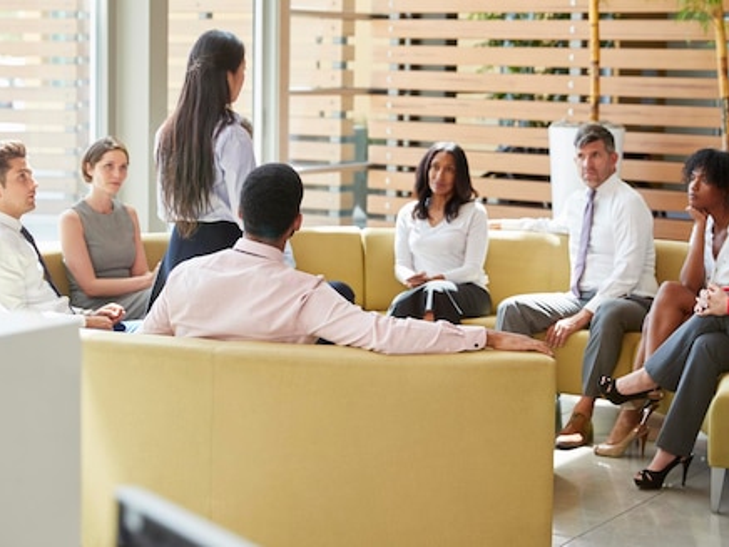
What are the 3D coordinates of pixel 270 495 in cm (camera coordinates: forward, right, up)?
(402, -26, -62)

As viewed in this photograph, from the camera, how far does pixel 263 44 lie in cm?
929

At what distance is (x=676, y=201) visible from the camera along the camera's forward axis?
9.52 metres

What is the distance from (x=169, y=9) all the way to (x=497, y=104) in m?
3.03

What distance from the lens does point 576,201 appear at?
686cm

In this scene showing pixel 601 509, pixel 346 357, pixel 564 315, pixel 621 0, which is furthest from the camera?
pixel 621 0

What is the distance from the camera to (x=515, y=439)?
3.98 metres

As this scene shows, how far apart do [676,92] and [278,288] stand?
230 inches

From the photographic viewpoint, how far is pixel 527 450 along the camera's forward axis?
3990mm

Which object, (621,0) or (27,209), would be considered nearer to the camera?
(27,209)

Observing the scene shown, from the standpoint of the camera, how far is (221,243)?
5598 mm

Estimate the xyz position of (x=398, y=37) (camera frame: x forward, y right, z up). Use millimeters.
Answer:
(10544, 250, 1721)

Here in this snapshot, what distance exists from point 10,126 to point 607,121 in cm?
428

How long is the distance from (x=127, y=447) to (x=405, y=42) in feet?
22.6

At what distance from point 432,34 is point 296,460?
269 inches

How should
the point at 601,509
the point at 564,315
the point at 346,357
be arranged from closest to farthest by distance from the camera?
the point at 346,357 < the point at 601,509 < the point at 564,315

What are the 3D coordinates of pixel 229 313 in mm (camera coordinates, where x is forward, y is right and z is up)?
(4218, -392, -117)

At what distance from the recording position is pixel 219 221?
558 centimetres

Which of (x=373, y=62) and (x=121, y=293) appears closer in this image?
(x=121, y=293)

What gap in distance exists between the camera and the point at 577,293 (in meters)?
6.67

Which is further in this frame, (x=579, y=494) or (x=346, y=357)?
(x=579, y=494)

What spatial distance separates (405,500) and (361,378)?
0.36 meters

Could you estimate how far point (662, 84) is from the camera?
9.48 metres
